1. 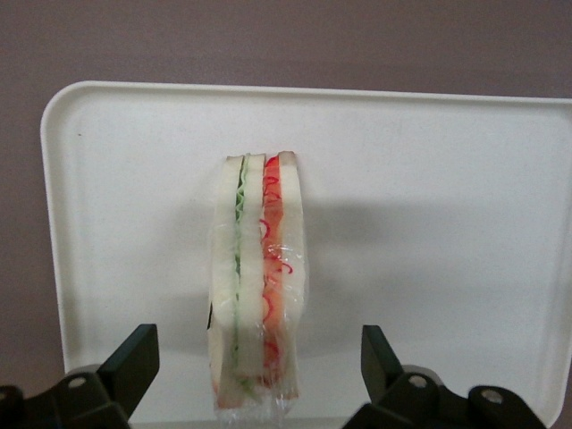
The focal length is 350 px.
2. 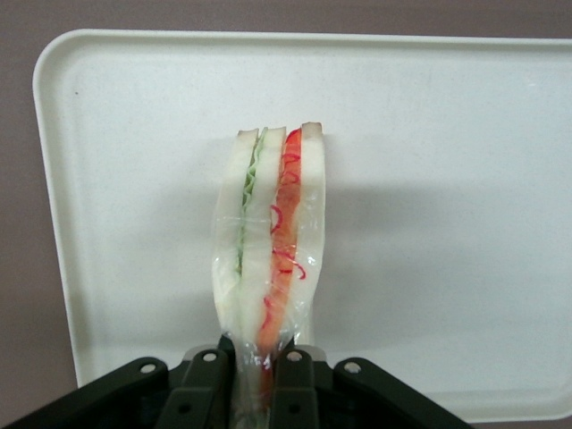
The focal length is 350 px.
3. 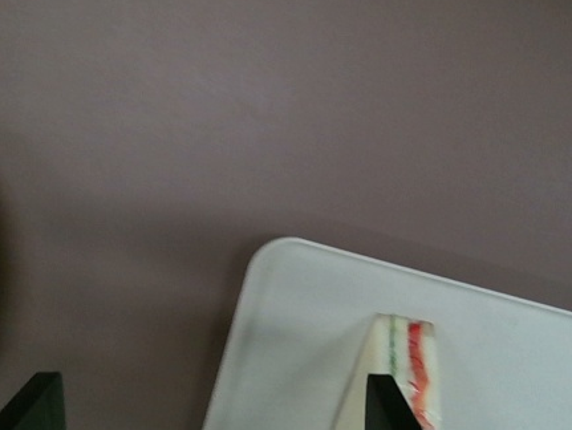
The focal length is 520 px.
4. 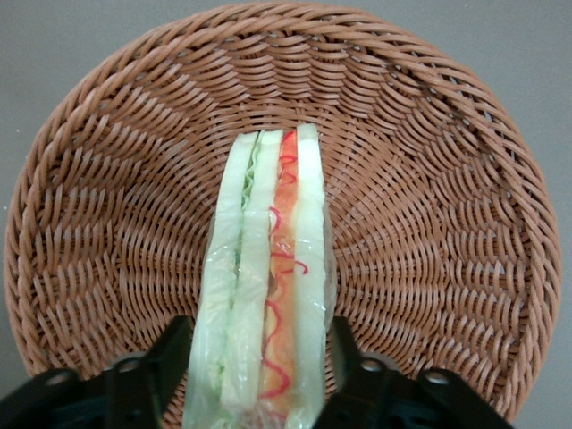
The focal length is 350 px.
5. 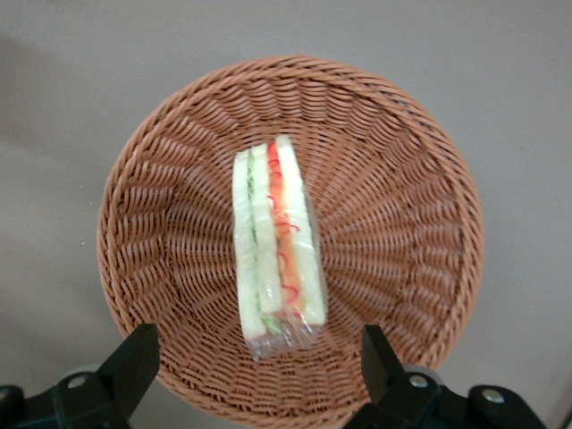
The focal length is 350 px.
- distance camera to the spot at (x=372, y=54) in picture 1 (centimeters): 23
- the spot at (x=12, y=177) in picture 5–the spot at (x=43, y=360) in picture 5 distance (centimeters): 18
